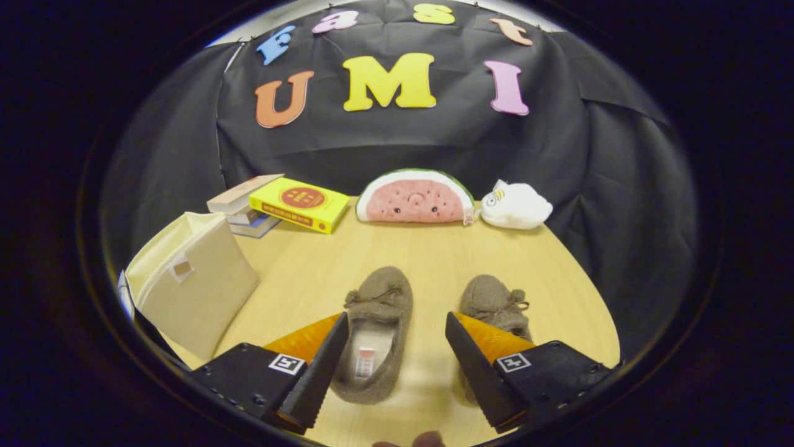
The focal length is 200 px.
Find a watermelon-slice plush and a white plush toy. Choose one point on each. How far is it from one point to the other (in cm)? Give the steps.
Watermelon-slice plush: pixel (415, 197), depth ≈ 47.3 cm
White plush toy: pixel (515, 205), depth ≈ 43.4 cm
Difference in the image plane ≈ 24.9 cm
Depth difference = 47.3 - 43.4 = 3.9 cm
Straight-line distance = √(difference in the image plane² + depth difference²) = √(24.9² + 3.9²) = 25.2 cm
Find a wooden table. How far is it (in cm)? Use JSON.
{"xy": [433, 254], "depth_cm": 40.4}
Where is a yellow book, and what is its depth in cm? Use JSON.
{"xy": [300, 203], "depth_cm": 48.9}
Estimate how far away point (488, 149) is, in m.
0.673
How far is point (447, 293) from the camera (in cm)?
30.1
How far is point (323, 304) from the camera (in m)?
0.278
